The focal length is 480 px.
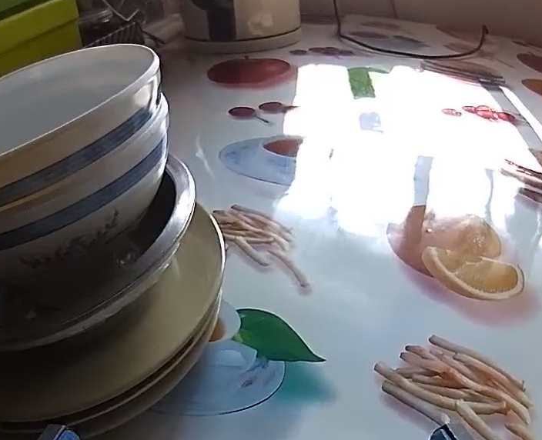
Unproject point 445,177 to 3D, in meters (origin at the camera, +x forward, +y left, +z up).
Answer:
(0.295, -0.113, 0.031)

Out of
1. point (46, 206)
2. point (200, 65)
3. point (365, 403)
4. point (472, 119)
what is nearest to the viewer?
point (46, 206)

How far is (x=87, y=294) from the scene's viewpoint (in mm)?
149

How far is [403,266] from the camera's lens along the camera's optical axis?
9.09 inches

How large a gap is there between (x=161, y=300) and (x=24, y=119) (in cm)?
10.4

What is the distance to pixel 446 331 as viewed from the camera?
7.76 inches

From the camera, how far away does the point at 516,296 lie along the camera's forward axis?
210mm

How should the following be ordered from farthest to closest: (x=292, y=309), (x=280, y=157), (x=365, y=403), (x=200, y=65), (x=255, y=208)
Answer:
(x=200, y=65), (x=280, y=157), (x=255, y=208), (x=292, y=309), (x=365, y=403)

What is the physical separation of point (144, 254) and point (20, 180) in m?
0.054

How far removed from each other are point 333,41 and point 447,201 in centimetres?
34.8

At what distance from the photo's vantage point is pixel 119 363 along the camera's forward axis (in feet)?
0.504

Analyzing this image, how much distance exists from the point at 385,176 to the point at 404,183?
0.014m

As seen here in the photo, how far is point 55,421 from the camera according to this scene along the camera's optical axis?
0.139 metres

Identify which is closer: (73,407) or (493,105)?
(73,407)

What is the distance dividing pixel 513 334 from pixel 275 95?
292mm

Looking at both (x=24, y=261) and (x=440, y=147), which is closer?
(x=24, y=261)

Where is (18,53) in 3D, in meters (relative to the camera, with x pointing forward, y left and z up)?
(0.466, 0.282, 0.203)

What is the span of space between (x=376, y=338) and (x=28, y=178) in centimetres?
15.0

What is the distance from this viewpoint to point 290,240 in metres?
0.251

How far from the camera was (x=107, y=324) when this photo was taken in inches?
6.60

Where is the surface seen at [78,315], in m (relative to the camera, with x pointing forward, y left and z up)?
(0.142, 0.062, -0.029)

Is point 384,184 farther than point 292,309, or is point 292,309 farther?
point 384,184

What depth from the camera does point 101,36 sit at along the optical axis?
584 millimetres
